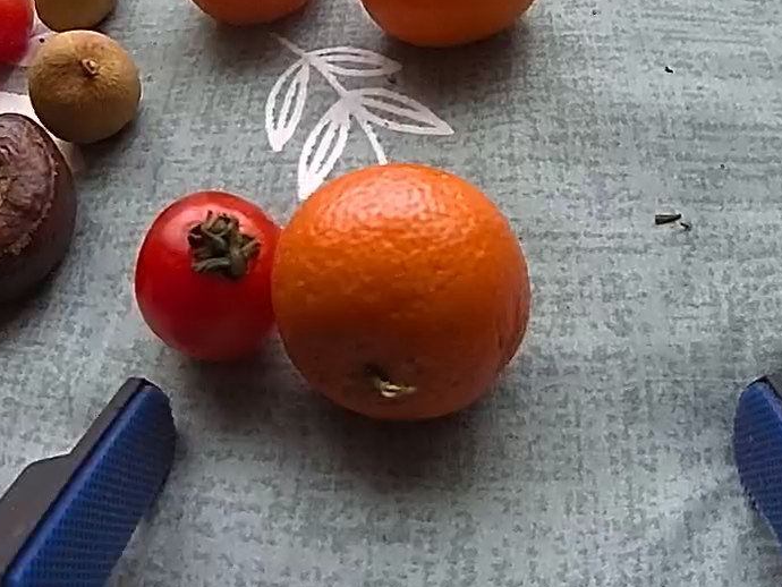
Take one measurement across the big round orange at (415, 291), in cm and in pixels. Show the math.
True size ≈ 3.7 cm
Edge pixels: (272, 291), (529, 291)
Size in the image = 529 − 272 = 257 px
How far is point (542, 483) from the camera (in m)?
0.103
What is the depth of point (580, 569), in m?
0.093
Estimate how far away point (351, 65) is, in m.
0.158
